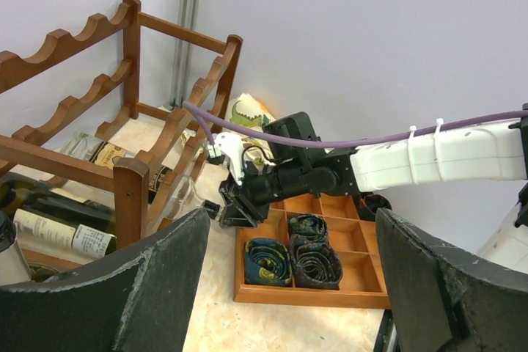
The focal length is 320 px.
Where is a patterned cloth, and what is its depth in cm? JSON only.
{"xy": [267, 256], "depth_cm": 54.3}
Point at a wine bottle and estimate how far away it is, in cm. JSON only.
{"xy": [62, 218], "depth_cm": 44.3}
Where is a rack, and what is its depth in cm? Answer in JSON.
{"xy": [8, 70], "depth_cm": 37.1}
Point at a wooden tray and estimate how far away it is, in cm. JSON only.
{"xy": [362, 292], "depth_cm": 54.6}
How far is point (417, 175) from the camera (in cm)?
37.0
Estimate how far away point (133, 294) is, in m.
0.079
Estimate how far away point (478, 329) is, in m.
0.066
